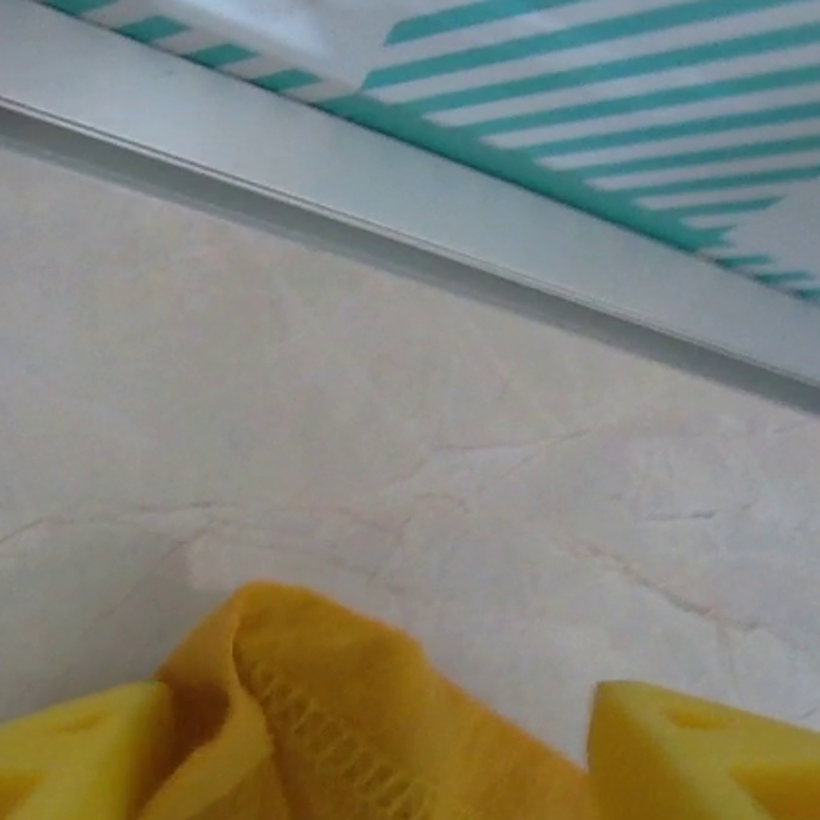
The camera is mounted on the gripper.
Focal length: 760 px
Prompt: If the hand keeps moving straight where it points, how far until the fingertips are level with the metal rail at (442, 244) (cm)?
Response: 7.8

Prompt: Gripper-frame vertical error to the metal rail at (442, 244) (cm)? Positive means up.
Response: 4.2

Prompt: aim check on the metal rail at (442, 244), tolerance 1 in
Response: no

